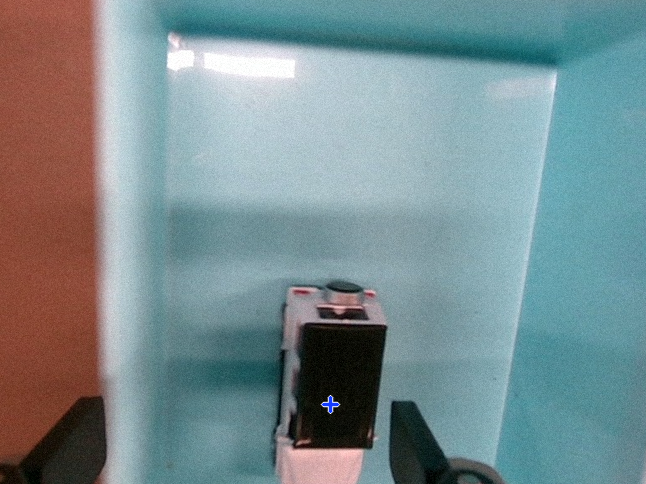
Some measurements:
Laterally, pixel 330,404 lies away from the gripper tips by 0.035m to the right.
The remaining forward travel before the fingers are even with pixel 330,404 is 0.079m.
